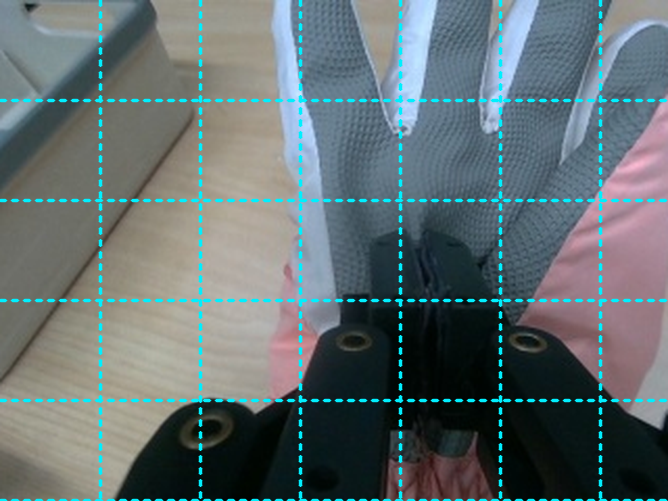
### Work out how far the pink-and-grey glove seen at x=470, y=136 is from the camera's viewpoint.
About 128 mm

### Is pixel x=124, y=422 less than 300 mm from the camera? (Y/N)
Y

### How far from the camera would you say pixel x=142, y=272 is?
About 278 mm

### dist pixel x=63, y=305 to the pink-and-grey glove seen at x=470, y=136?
About 254 mm

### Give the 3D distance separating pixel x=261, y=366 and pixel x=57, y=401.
About 108 mm

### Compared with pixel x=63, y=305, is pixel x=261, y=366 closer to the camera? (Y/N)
Y

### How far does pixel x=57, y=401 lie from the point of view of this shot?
About 242 mm

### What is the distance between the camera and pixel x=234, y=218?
About 289 mm

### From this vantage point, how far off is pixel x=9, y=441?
About 235 mm

